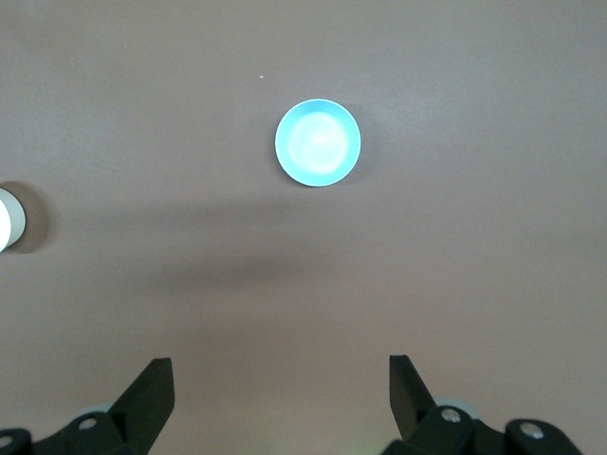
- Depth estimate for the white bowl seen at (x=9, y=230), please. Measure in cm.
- Looks like 53.9 centimeters.
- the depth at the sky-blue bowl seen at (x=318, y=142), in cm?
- That's 55.0 centimeters.
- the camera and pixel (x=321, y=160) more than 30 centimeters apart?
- Yep
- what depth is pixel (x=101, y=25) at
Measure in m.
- 0.532 meters, roughly.
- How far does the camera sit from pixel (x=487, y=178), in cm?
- Depth: 55.2 centimeters.
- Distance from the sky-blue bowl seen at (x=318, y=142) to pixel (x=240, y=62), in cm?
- About 16.3 centimeters apart.
